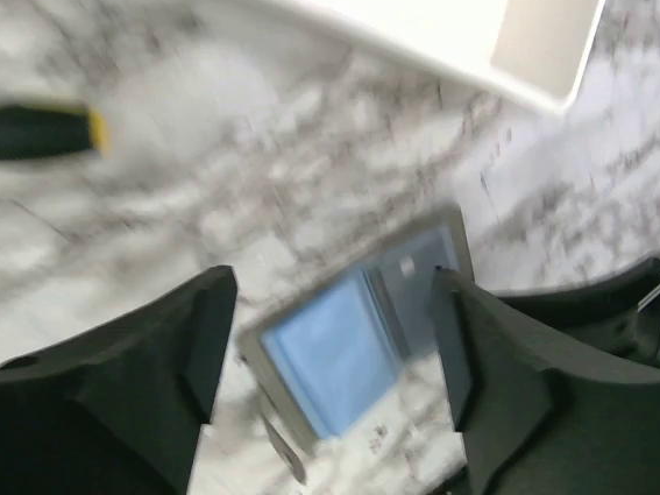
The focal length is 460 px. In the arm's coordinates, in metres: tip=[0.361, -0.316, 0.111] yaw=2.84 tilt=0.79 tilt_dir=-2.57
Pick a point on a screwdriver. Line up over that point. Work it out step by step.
Screwdriver: at (27, 131)
Going straight down, the gripper lands at: (231, 210)
Offset right in the image ~ -0.076 m
Offset up in the image ~ 0.046 m
Image right, in the arm's axes = (cos(yaw), sin(yaw)) = (cos(2.84), sin(2.84)) = (-0.955, 0.297)
Image up, in the arm's axes = (-sin(yaw), cos(yaw)) = (-0.297, -0.955)
Move = offset right * image right + offset up * image up = -0.076 * (-0.955, 0.297) + 0.046 * (-0.297, -0.955) = (0.059, -0.067) m
Goal = tip + move = (0.361, -0.316) + (0.059, -0.067) = (0.420, -0.383) m
Length of the move = sqrt(0.059**2 + (-0.067)**2) = 0.089 m
Lined up already (within 0.02 m)? 0.089 >= 0.02, so no
